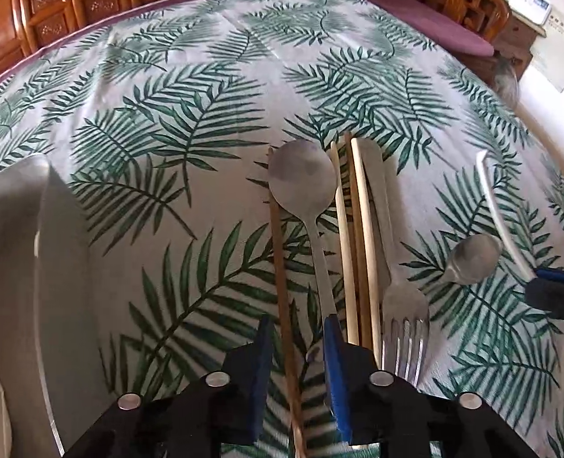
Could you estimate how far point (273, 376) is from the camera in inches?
5.11

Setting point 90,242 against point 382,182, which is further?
point 382,182

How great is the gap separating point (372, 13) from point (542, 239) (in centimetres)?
47.2

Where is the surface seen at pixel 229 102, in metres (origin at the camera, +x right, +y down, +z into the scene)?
(-0.045, -0.108, 0.231)

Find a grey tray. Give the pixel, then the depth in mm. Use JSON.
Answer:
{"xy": [61, 231], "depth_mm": 124}

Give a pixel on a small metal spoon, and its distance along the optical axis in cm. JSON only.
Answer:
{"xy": [474, 253], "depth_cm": 15.1}

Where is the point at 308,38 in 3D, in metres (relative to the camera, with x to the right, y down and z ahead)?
(0.030, -0.240, 0.311)

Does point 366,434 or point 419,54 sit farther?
point 419,54

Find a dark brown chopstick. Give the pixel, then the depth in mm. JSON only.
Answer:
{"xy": [283, 288], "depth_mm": 152}

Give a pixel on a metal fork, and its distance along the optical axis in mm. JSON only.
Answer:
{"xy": [397, 298], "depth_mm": 135}

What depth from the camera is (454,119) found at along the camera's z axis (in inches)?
9.80

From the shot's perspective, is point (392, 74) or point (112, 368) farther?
point (392, 74)

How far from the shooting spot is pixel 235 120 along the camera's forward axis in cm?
21.9

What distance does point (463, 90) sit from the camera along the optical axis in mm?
291

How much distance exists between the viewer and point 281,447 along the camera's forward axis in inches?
4.36

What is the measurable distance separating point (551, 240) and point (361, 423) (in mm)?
260

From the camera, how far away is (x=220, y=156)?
0.650 ft

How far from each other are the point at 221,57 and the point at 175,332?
0.278 meters

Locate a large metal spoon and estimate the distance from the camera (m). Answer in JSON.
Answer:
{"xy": [307, 193], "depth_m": 0.177}

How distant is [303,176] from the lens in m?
0.178

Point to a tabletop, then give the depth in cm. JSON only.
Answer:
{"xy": [215, 84], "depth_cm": 24.6}

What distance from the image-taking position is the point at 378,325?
0.136 meters

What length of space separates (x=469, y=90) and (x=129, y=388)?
0.454 meters
